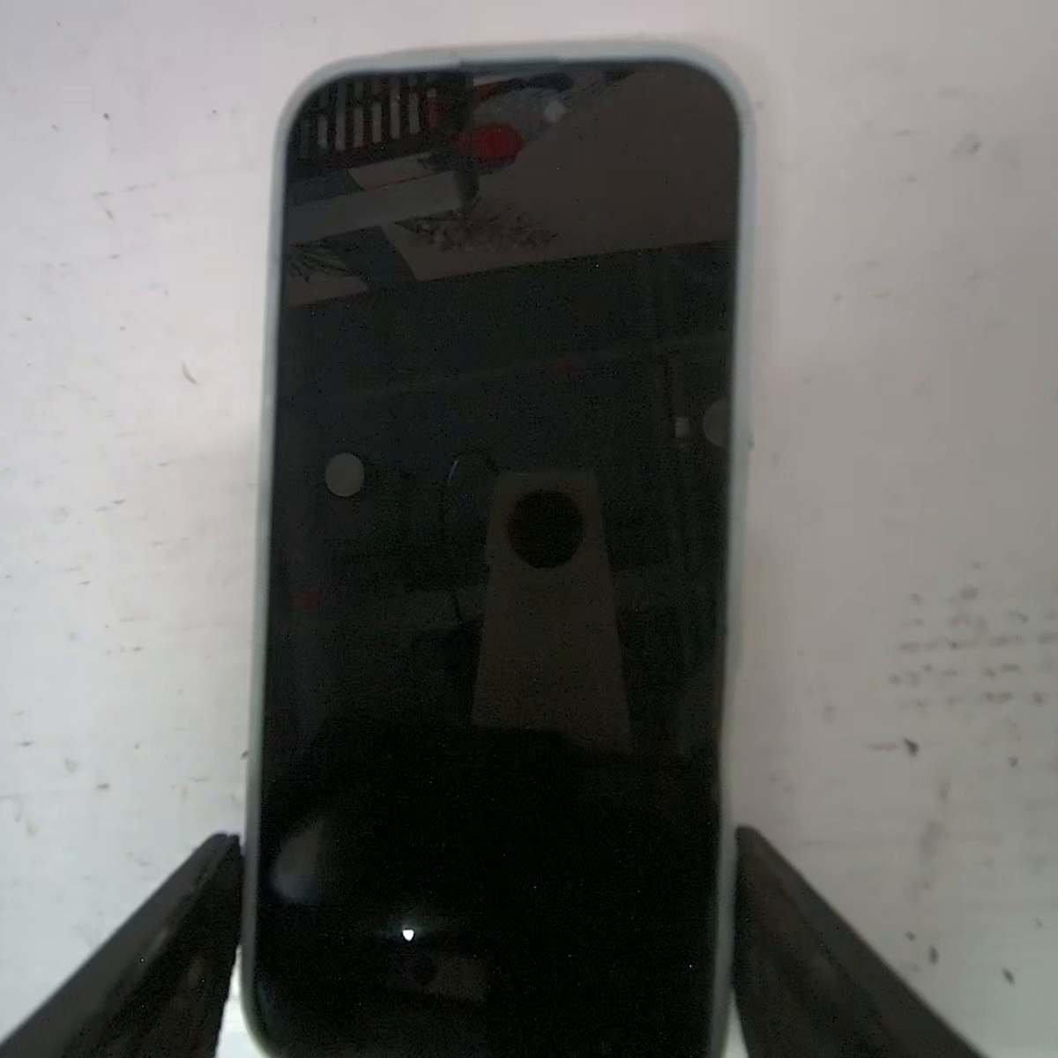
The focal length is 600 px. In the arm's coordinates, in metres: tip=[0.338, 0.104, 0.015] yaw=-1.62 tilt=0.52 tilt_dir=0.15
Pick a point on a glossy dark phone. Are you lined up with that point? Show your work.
Glossy dark phone: pixel (483, 831)
Going straight down, the gripper lands at: (477, 859)
Offset right in the image ≈ 0.002 m
Offset up in the image ≈ 0.006 m
Image right, in the arm's axes = (cos(yaw), sin(yaw)) = (cos(-1.62), sin(-1.62)) = (-0.049, -0.999)
Image up, in the arm's axes = (-sin(yaw), cos(yaw)) = (0.999, -0.049)
Move = offset right · image right + offset up · image up = 0.002 · (-0.049, -0.999) + 0.006 · (0.999, -0.049) = (0.006, -0.002) m
Goal = tip + move = (0.338, 0.104) + (0.006, -0.002) = (0.344, 0.102) m
Length of the move = √(0.006² + (-0.002)²) = 0.006 m
Lined up (within 0.02 m)? 0.006 < 0.02, so yes
